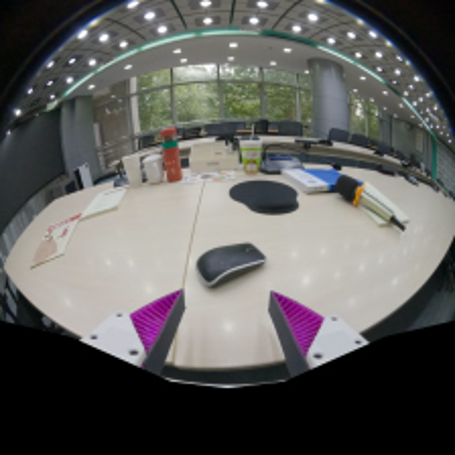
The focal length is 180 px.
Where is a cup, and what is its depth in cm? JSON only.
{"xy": [131, 163], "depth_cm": 61.6}
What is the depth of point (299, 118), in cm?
483.3
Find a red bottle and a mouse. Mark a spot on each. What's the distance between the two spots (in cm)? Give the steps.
Red bottle: pixel (171, 155), depth ≈ 62.6 cm
Mouse: pixel (216, 267), depth ≈ 25.5 cm
Offset across the image ≈ 39.1 cm
Depth offset = 62.6 - 25.5 = 37.1 cm
Straight-line distance = √(offset across the image² + depth offset²) = √(39.1² + 37.1²) = 53.9 cm
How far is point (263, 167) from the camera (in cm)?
71.7
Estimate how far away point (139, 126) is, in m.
4.515
